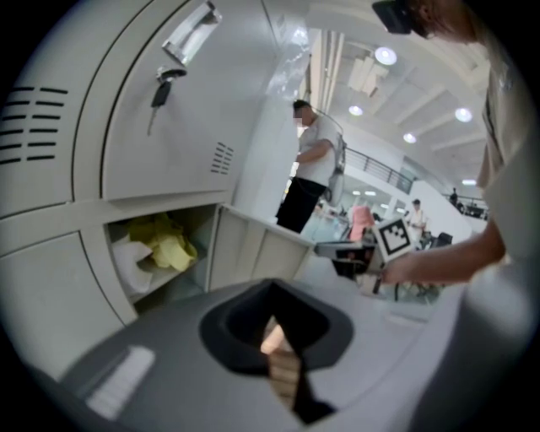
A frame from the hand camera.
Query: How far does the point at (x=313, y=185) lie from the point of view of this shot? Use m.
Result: 1.082m
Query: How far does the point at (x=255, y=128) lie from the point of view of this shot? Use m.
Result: 0.347m
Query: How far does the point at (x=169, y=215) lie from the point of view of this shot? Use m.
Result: 0.407m
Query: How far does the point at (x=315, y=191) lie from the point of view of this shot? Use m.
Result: 1.101m
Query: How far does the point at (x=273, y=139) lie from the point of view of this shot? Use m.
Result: 0.346m
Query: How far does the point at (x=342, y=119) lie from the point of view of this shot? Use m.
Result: 4.232m
